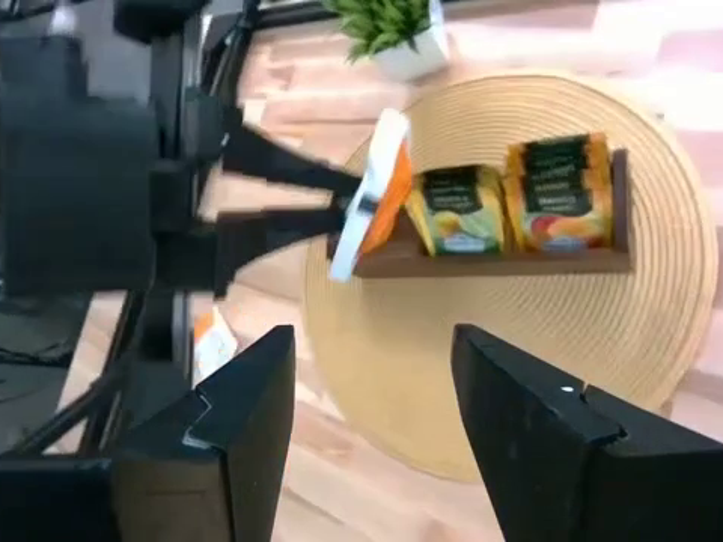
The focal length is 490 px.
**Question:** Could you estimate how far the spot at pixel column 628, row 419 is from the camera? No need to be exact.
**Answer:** 7 cm

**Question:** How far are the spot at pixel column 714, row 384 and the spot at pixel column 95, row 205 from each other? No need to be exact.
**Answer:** 39 cm

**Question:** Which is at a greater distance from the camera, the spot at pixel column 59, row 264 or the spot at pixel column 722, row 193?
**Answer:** The spot at pixel column 722, row 193

